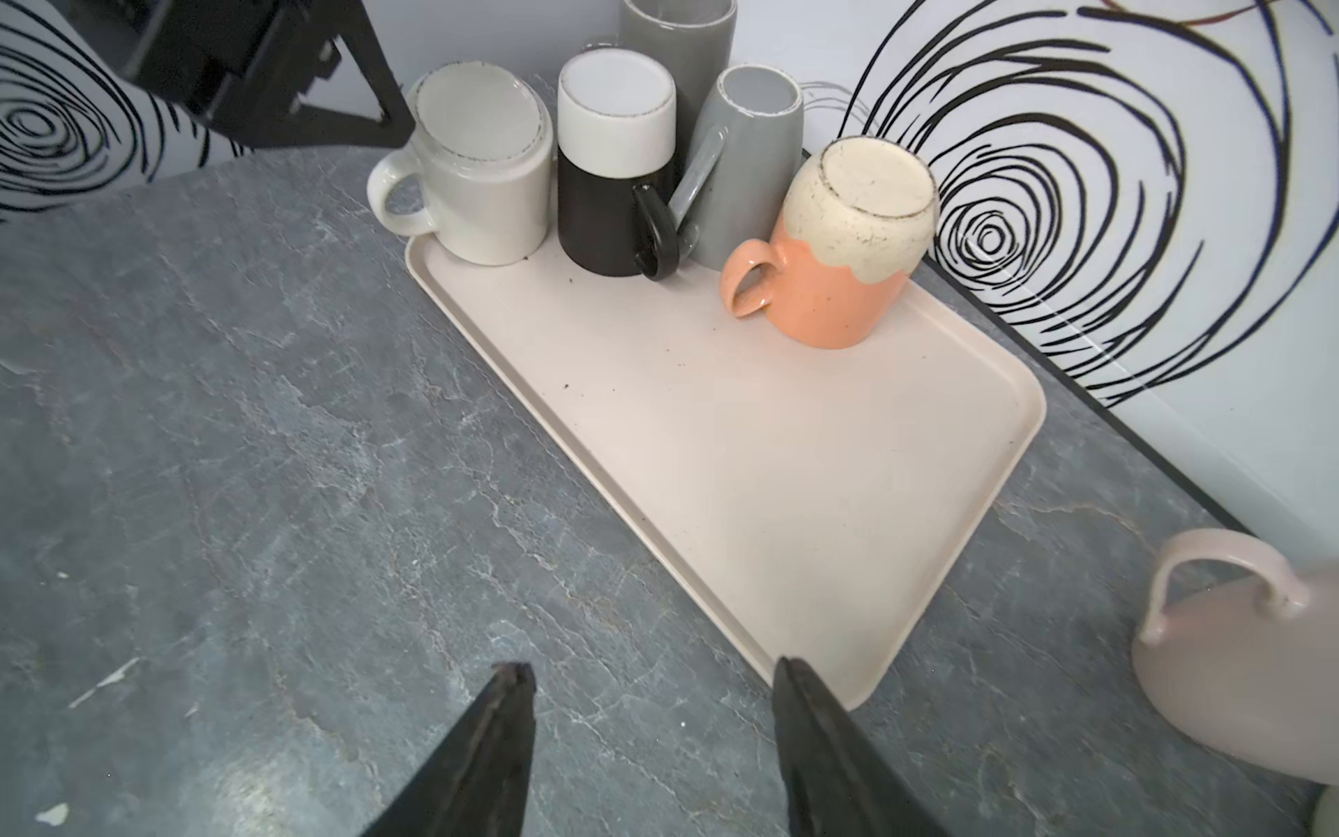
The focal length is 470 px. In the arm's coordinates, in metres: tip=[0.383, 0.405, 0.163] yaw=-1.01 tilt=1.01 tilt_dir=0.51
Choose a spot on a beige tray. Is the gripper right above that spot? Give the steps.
Beige tray: at (798, 472)
Going straight down, the gripper lands at: (623, 703)
Offset right in the image ≈ 0.101 m
Offset up in the image ≈ 0.112 m
Image right, in the arm's axes = (cos(yaw), sin(yaw)) = (cos(-1.01), sin(-1.01)) = (0.532, -0.847)
Image up, in the arm's axes = (-sin(yaw), cos(yaw)) = (0.847, 0.532)
Move = offset right × image right + offset up × image up = 0.101 × (0.532, -0.847) + 0.112 × (0.847, 0.532) = (0.149, -0.026) m
Goal = tip + move = (0.383, 0.405) + (0.149, -0.026) = (0.532, 0.379) m
Distance to move = √(0.149² + (-0.026)²) = 0.151 m
Lined up (within 0.02 m)? 0.151 ≥ 0.02, so no
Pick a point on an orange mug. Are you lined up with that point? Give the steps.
Orange mug: at (840, 245)
Going straight down, the gripper lands at: (623, 703)
Offset right in the image ≈ 0.111 m
Offset up in the image ≈ 0.204 m
Image right, in the arm's axes = (cos(yaw), sin(yaw)) = (cos(-1.01), sin(-1.01)) = (0.532, -0.847)
Image up, in the arm's axes = (-sin(yaw), cos(yaw)) = (0.847, 0.532)
Move = offset right × image right + offset up × image up = 0.111 × (0.532, -0.847) + 0.204 × (0.847, 0.532) = (0.232, 0.015) m
Goal = tip + move = (0.383, 0.405) + (0.232, 0.015) = (0.615, 0.420) m
Distance to move = √(0.232² + 0.015²) = 0.232 m
Lined up (within 0.02 m)? 0.232 ≥ 0.02, so no
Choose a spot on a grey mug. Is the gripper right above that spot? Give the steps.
Grey mug: at (753, 146)
Going straight down, the gripper lands at: (623, 703)
Offset right in the image ≈ 0.066 m
Offset up in the image ≈ 0.268 m
Image right, in the arm's axes = (cos(yaw), sin(yaw)) = (cos(-1.01), sin(-1.01)) = (0.532, -0.847)
Image up, in the arm's axes = (-sin(yaw), cos(yaw)) = (0.847, 0.532)
Move = offset right × image right + offset up × image up = 0.066 × (0.532, -0.847) + 0.268 × (0.847, 0.532) = (0.262, 0.087) m
Goal = tip + move = (0.383, 0.405) + (0.262, 0.087) = (0.645, 0.492) m
Distance to move = √(0.262² + 0.087²) = 0.276 m
Lined up (within 0.02 m)? 0.276 ≥ 0.02, so no
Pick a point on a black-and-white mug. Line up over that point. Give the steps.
Black-and-white mug: at (616, 167)
Going straight down, the gripper lands at: (623, 703)
Offset right in the image ≈ -0.015 m
Offset up in the image ≈ 0.256 m
Image right, in the arm's axes = (cos(yaw), sin(yaw)) = (cos(-1.01), sin(-1.01)) = (0.532, -0.847)
Image up, in the arm's axes = (-sin(yaw), cos(yaw)) = (0.847, 0.532)
Move = offset right × image right + offset up × image up = -0.015 × (0.532, -0.847) + 0.256 × (0.847, 0.532) = (0.209, 0.149) m
Goal = tip + move = (0.383, 0.405) + (0.209, 0.149) = (0.592, 0.554) m
Distance to move = √(0.209² + 0.149²) = 0.257 m
Lined up already (within 0.02 m)? 0.257 ≥ 0.02, so no
